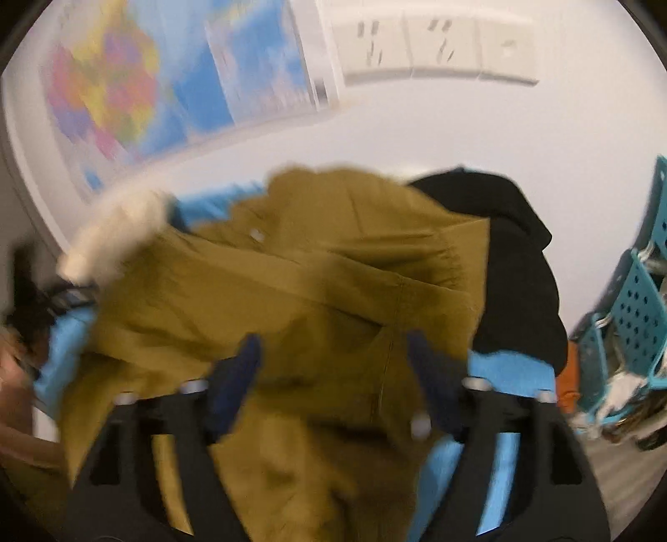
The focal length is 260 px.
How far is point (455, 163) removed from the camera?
250 mm

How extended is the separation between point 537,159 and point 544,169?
0.016 metres

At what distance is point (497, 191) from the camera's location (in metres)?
0.237

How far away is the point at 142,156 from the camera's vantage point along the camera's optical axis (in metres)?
0.341

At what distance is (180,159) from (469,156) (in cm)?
41.2

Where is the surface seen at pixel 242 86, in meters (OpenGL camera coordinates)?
(-0.108, 0.221, -0.238)

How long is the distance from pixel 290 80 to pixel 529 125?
0.265 meters

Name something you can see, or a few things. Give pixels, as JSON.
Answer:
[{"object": "black garment", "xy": [517, 259]}, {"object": "sheet", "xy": [500, 363]}]

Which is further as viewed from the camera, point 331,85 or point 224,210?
point 224,210

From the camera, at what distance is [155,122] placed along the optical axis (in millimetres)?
288

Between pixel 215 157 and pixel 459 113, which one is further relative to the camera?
pixel 215 157

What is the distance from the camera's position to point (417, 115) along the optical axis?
0.225m

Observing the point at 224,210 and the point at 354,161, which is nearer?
the point at 354,161

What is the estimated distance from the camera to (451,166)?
254 millimetres

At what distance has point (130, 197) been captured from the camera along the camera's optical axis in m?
0.426

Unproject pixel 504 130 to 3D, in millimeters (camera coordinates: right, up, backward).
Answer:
(182, 150, -200)

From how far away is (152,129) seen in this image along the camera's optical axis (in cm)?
29.7

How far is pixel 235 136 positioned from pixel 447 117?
0.261m
